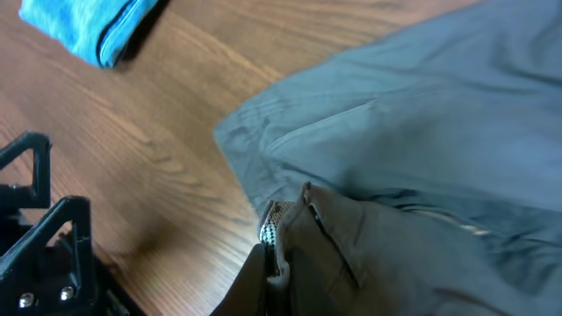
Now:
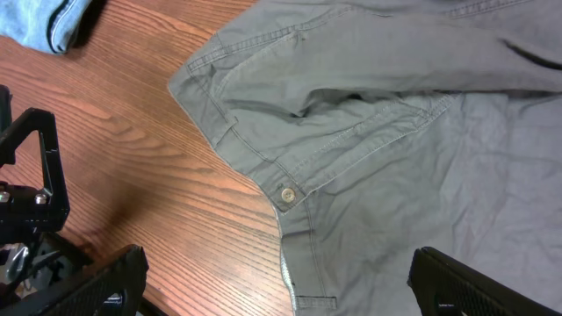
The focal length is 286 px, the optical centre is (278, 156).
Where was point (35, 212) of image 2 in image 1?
[61, 310]
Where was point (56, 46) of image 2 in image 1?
[104, 62]
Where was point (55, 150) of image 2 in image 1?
[87, 238]
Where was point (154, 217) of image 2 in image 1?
[183, 257]
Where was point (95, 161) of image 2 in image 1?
[129, 183]
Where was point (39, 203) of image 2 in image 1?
[65, 299]
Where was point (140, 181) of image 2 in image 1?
[172, 215]
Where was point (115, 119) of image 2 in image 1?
[154, 145]
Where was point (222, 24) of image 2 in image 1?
[282, 63]
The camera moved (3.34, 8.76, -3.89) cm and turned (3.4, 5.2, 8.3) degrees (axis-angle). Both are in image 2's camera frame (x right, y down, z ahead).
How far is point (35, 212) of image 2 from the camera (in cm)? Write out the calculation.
Match in image 1: (61, 310)
Lens distortion: small
With the camera's turn undone = (61, 310) rotated by (-3.4, -5.2, -8.3) degrees = (37, 381)
Parallax in y = 381 − 212 = 169 px
Pixels from centre = 381 − 156 = 225 px
Depth = (focal length × move down − pixels from centre × move ahead) / parallax = (286 × 8.76 − 225 × (-3.89)) / 169 = (2505.36 − (-875.25)) / 169 = 3380.61 / 169 = 20.0 cm
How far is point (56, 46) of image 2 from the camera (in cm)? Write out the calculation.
Match in image 1: (104, 62)
Lens distortion: small
With the camera's turn undone = (104, 62) rotated by (-3.4, -5.2, -8.3) degrees = (58, 104)
Parallax in y = 104 − 46 = 58 px
Pixels from centre = 104 − 156 = -52 px
Depth = (focal length × move down − pixels from centre × move ahead) / parallax = (286 × 8.76 − (-52) × (-3.89)) / 58 = (2505.36 − 202.28) / 58 = 2303.08 / 58 = 39.7 cm
